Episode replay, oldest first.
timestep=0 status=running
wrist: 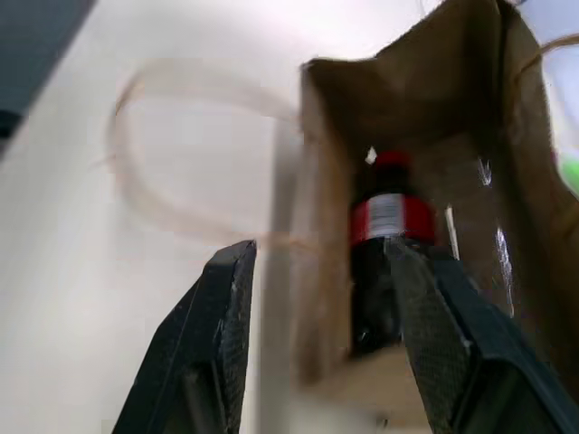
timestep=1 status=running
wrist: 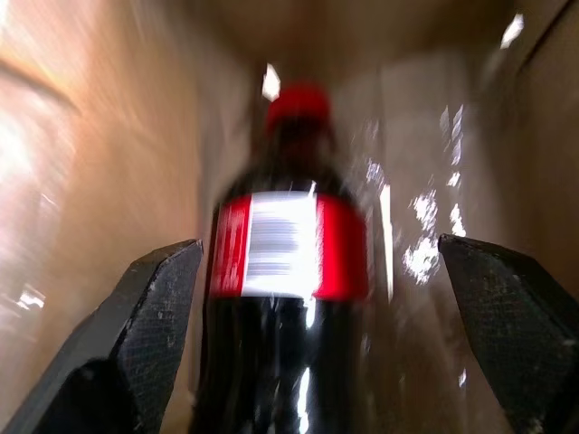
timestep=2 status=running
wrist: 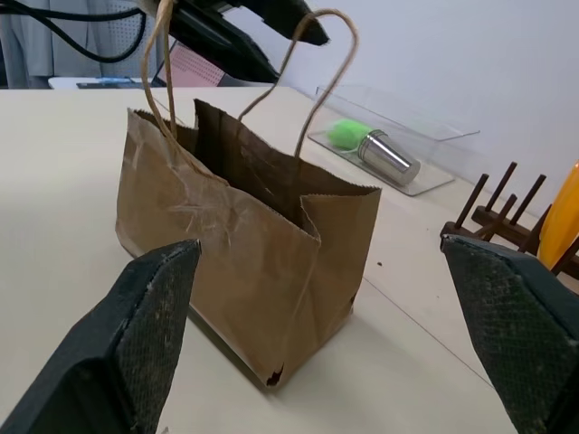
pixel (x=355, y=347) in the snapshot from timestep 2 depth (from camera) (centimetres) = 28
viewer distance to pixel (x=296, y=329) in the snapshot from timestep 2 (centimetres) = 21
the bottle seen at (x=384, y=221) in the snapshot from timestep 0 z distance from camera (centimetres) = 20
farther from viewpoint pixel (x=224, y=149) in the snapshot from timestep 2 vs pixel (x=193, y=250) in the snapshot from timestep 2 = pixel (x=224, y=149) in the snapshot from timestep 2
